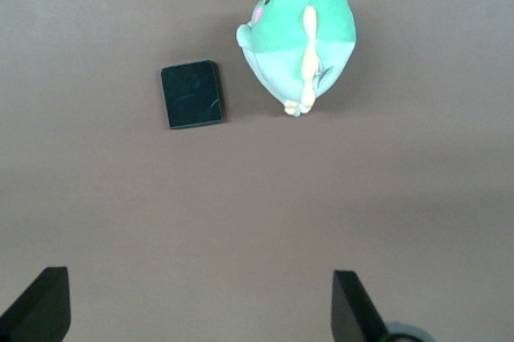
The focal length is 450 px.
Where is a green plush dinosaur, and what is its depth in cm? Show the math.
Position in the image: (296, 41)
Opposite edges: (258, 2), (339, 74)
Size in the image = sqrt((339 - 258)^2 + (74 - 2)^2) = 108 px
Physical size ≈ 10.7 cm
Distance = focal length * physical size / size in the image = 450 * 10.7 / 108 = 44.6 cm
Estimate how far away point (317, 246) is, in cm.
62.8
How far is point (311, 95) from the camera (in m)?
0.43
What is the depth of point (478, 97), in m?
0.59
